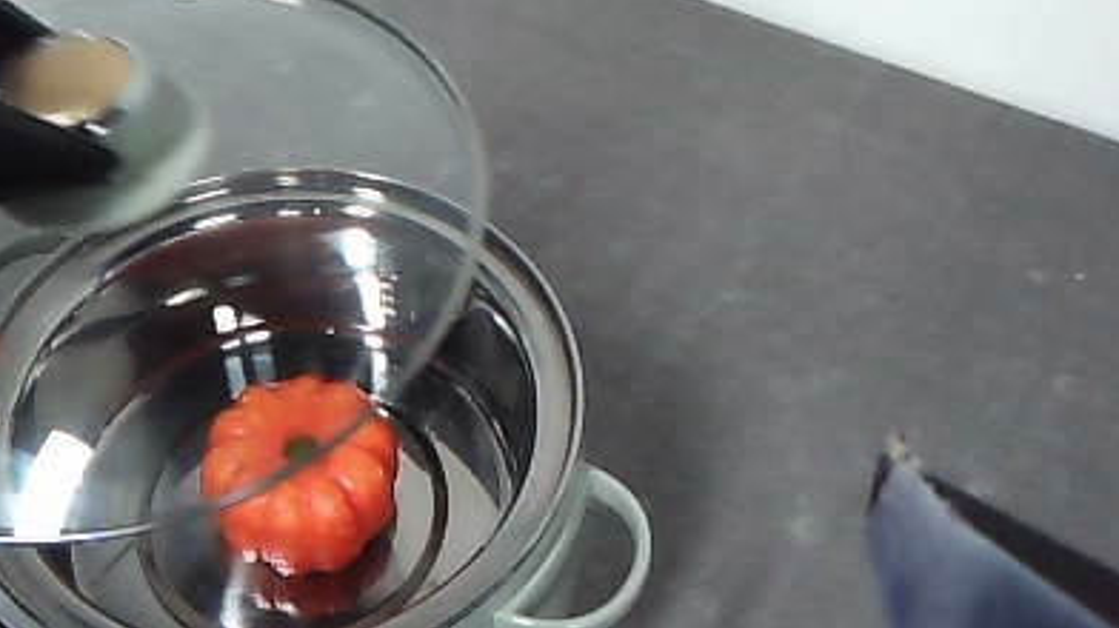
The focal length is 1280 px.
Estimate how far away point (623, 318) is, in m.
0.69
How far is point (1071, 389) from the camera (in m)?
0.65
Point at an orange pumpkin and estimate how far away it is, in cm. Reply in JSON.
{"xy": [309, 520], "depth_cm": 51.0}
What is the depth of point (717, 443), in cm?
63.4
